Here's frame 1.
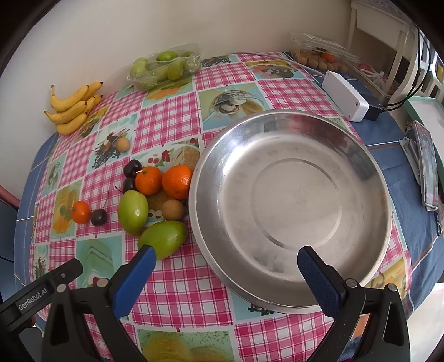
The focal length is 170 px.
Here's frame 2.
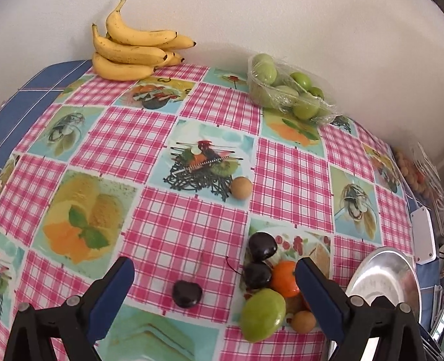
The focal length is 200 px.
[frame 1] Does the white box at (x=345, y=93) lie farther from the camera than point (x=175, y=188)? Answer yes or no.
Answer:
yes
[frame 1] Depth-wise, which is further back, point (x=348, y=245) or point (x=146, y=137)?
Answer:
point (x=146, y=137)
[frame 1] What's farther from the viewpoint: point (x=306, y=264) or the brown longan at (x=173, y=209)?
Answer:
the brown longan at (x=173, y=209)
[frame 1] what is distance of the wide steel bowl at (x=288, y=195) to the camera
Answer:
roughly 19.0 cm
